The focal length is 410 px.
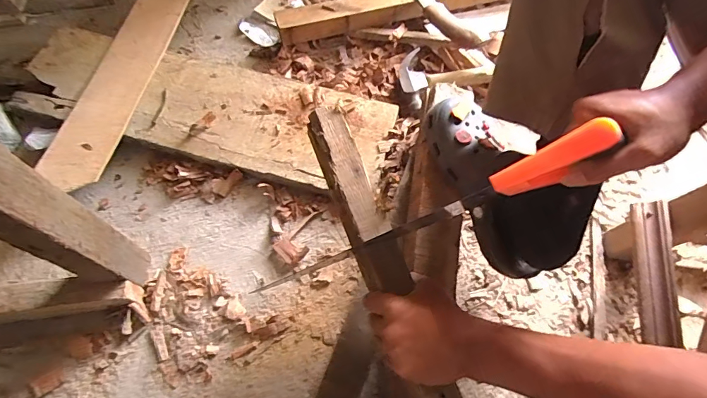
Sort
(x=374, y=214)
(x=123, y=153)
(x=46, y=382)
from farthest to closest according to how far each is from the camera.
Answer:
(x=123, y=153) > (x=46, y=382) > (x=374, y=214)

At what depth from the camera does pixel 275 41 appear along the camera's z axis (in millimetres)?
818

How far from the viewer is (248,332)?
1.841 feet

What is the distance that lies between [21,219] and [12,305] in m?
0.24

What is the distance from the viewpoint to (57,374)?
0.54 m

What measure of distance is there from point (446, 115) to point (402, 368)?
317 millimetres

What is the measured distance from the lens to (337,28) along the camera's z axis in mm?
783

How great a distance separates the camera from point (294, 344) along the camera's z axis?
0.56 meters

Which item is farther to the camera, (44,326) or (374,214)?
(44,326)

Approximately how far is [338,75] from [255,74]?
0.496 ft

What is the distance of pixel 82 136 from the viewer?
2.125 ft

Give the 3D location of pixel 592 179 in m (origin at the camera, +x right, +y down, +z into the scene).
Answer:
(0.204, -0.017, 0.351)

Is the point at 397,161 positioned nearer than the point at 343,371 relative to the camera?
No

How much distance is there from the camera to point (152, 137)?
67.5 cm

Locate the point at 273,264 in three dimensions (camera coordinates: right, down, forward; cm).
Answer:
(-12.0, 9.9, 60.9)

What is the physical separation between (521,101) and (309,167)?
329mm

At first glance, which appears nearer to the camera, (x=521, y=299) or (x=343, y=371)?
(x=343, y=371)

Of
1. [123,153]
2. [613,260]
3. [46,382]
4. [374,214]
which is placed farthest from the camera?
[123,153]

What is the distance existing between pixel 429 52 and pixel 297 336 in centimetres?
56.2

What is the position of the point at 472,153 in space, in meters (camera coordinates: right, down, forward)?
(0.147, -0.056, 0.507)

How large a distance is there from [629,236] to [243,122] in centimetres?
62.0

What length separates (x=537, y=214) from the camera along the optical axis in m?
0.48

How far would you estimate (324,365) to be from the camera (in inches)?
21.69
